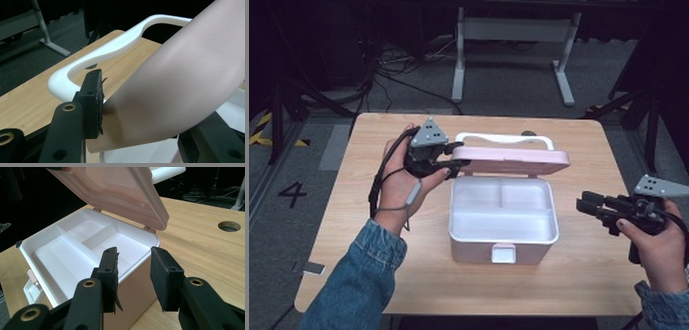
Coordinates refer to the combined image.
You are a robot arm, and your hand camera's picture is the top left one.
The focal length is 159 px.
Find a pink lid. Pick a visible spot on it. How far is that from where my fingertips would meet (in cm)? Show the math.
Where the fingertips would meet: pixel (120, 80), depth ~ 10.8 cm
Pink lid: pixel (184, 87), depth ~ 6.1 cm
Forward = object depth - fingertip depth = 6.1 - 10.8 = -4.7 cm
Right of the fingertips ~ 2.3 cm
Down from the fingertips ~ 0.5 cm
Distance = sqrt(forward**2 + right**2 + down**2) = sqrt((-4.7)**2 + 2.3**2 + 0.5**2) = 5.3 cm
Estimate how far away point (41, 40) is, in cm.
180.5
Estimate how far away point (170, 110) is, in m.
0.065
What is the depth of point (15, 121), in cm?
35.5
